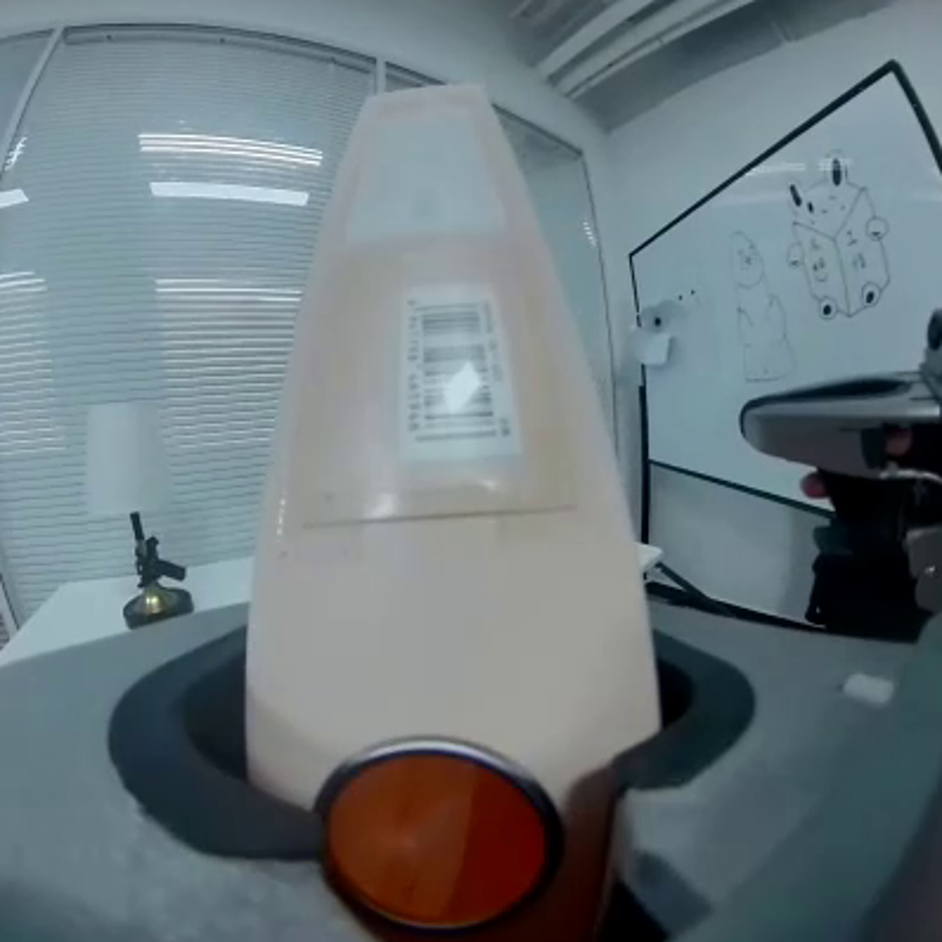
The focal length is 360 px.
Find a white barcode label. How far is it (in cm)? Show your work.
Pixel: (457, 384)
Endpoints: (403, 373), (510, 373)
Span in pixels = 510 - 403 = 107 px
Actual span ≈ 2.8 cm
Distance from the camera = focal length * actual span / span in pixels = 360 * 2.8 / 107 = 9.4 cm
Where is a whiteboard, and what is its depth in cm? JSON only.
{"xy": [753, 297], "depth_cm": 73.2}
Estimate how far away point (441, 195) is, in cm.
11.5
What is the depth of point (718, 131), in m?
1.073
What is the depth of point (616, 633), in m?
0.064
